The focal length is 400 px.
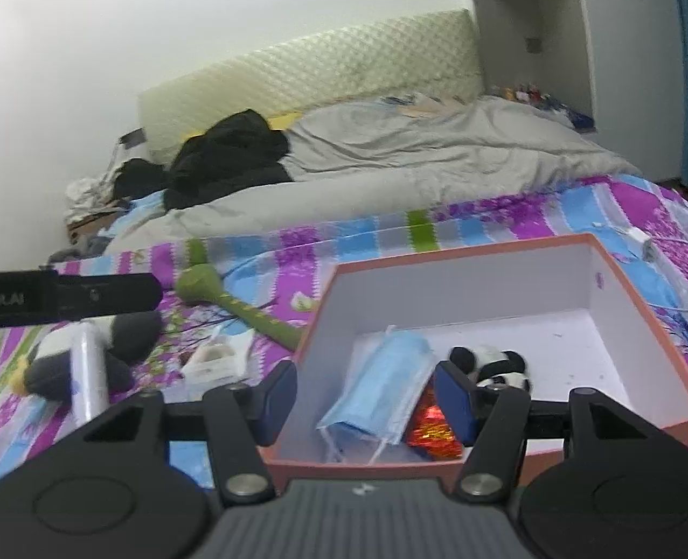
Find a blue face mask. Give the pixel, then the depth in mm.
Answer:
(386,388), 371 mm

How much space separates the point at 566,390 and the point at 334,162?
0.90 m

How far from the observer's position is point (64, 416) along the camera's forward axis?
0.54m

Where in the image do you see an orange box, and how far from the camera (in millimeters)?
(645,313), 286 millimeters

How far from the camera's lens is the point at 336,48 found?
175.5 cm

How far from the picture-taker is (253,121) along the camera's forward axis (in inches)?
49.56

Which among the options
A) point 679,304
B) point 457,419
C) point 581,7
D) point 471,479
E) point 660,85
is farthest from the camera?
point 660,85

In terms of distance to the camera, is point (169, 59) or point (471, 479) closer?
point (471, 479)

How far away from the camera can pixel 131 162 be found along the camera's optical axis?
6.150 feet

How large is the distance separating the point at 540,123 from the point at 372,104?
0.54m

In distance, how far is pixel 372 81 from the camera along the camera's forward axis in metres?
1.82

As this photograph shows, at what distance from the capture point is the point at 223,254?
0.83 metres

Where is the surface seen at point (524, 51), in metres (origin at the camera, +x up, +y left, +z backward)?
(1.238, -0.960, -1.750)

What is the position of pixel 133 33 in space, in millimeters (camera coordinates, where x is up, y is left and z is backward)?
(1365, 1197, -1696)

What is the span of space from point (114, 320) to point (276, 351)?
0.956 feet

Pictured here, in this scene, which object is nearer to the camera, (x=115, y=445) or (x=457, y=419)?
(x=115, y=445)

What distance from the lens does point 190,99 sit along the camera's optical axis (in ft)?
6.08

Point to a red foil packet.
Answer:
(432, 428)

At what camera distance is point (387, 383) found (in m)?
0.38

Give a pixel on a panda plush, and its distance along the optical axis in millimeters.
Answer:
(494, 364), 372 millimeters

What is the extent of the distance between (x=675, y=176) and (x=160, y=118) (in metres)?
2.94
